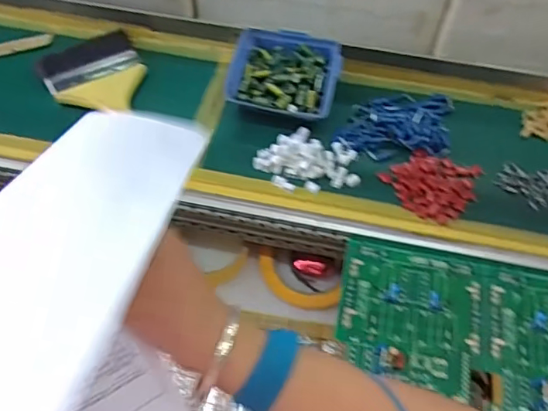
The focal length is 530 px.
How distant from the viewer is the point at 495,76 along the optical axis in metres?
0.573

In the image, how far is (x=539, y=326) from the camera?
1.426 ft

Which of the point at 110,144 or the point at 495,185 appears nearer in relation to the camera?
the point at 110,144

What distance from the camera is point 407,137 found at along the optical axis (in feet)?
1.660

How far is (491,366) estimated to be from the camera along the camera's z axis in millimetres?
421

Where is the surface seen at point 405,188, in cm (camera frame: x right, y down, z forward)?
(12.1, -1.6, 48.6)

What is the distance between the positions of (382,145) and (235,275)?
193mm

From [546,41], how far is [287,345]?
1.652 feet

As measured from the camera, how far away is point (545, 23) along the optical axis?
1.918ft

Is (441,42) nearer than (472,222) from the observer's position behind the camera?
No

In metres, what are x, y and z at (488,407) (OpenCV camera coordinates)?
(0.164, 0.155, 0.407)

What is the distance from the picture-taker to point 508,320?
0.438m

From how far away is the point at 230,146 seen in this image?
0.516 m

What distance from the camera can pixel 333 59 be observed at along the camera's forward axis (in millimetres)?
522

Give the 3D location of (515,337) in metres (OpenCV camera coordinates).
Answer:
(0.196, 0.107, 0.430)

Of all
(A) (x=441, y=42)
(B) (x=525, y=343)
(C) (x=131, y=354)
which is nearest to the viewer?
(C) (x=131, y=354)

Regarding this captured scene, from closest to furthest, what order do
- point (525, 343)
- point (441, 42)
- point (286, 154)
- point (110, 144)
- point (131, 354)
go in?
1. point (110, 144)
2. point (131, 354)
3. point (525, 343)
4. point (286, 154)
5. point (441, 42)

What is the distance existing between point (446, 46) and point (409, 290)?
0.328 m

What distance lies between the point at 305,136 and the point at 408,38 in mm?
208

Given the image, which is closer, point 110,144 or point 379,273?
point 110,144

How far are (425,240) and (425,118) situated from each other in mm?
125

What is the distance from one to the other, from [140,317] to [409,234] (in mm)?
274

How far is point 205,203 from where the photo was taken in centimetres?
47.8
